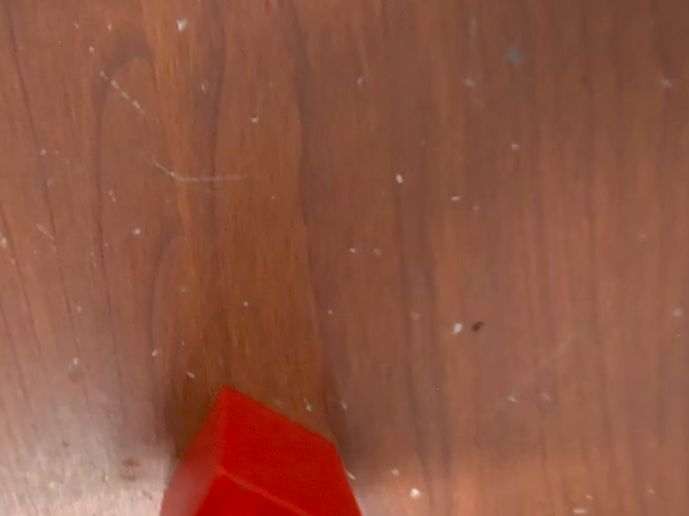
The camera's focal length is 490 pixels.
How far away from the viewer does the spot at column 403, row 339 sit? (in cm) 12.2 cm.
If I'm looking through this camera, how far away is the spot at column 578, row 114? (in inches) 5.0 in.
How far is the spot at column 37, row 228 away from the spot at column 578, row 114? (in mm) 125 mm.
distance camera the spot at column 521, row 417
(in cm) 13.2 cm.
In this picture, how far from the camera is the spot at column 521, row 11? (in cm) 12.2 cm.
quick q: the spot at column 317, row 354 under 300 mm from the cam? Yes.
